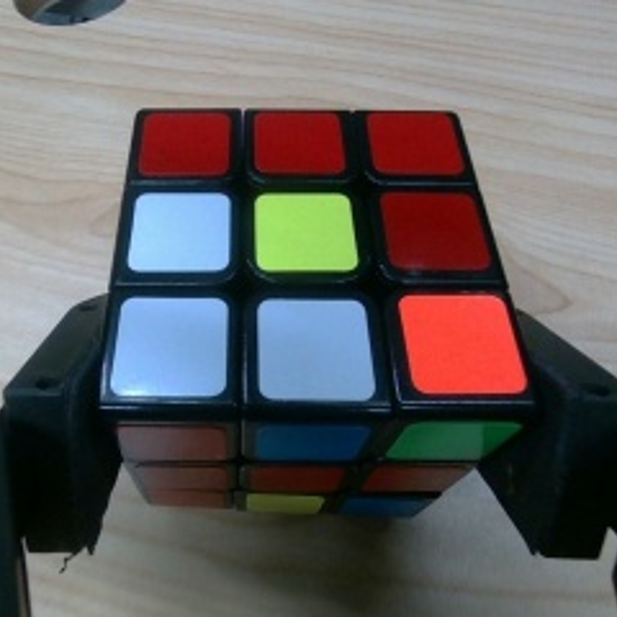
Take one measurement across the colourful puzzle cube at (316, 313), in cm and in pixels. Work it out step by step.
True size ≈ 5.0 cm
Edge pixels: (109, 313), (512, 313)
Size in pixels = 512 - 109 = 403 px
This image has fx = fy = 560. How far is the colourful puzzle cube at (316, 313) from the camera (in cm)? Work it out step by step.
Depth = focal length × true size / size in pixels = 560 × 5.0 / 403 = 6.9 cm
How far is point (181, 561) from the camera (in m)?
0.118
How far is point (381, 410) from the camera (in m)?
0.063
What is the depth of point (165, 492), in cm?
9.0
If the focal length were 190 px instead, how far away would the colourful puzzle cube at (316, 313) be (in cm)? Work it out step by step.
Depth = focal length × true size / size in pixels = 190 × 5.0 / 403 = 2.4 cm
